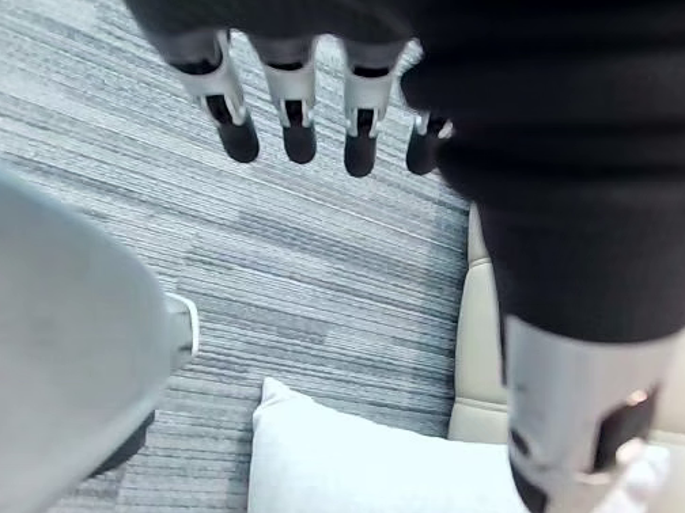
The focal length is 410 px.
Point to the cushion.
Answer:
(371,493)

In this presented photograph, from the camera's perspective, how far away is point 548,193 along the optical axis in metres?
0.05

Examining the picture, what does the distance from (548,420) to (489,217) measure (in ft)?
0.13

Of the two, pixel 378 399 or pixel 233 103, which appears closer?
pixel 233 103

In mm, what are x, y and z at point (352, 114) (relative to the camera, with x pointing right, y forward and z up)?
(4, 155, 54)

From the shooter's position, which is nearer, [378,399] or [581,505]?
[581,505]

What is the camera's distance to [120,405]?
0.606 ft

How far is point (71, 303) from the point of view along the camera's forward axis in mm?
162

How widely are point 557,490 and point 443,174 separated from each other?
70 millimetres

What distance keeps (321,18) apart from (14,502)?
0.657 ft

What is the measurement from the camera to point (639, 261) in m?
0.05

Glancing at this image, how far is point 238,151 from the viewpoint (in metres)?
0.17

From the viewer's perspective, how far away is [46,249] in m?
0.16

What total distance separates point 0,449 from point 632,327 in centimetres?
18.9

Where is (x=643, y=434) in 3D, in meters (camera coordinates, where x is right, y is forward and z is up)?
(0.056, 0.074, -0.033)

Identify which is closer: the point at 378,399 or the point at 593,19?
the point at 593,19

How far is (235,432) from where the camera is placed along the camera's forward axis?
547 mm

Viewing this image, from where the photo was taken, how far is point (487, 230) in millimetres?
62
